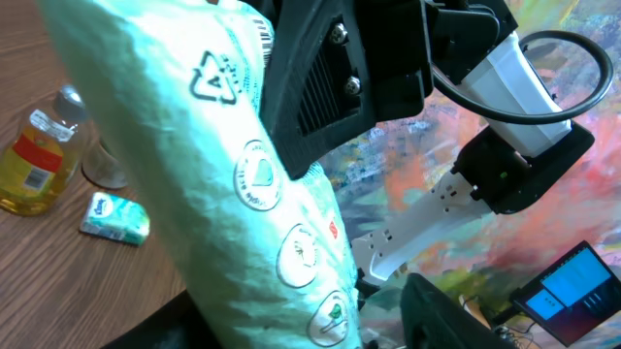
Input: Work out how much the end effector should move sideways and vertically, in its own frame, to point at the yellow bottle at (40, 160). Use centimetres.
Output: left: 27.2 cm, then down: 5.2 cm
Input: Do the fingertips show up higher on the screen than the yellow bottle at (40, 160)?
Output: no
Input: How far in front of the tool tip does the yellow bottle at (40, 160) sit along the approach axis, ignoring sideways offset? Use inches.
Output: 8.5 in
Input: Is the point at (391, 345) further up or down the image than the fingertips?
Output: down
